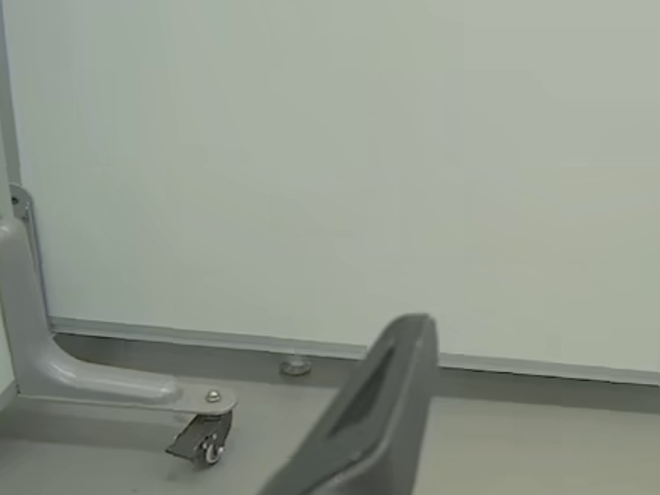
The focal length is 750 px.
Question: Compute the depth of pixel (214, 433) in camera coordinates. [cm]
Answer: 84.4cm

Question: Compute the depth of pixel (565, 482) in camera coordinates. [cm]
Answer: 82.3cm

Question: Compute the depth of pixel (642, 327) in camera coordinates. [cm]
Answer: 87.2cm

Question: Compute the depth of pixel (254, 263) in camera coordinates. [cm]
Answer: 91.5cm

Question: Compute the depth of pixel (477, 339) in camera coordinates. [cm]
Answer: 91.4cm

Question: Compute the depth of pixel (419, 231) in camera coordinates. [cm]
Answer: 86.9cm

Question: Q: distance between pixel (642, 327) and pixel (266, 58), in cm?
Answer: 53.1cm

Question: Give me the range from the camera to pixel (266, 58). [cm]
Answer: 82.0cm

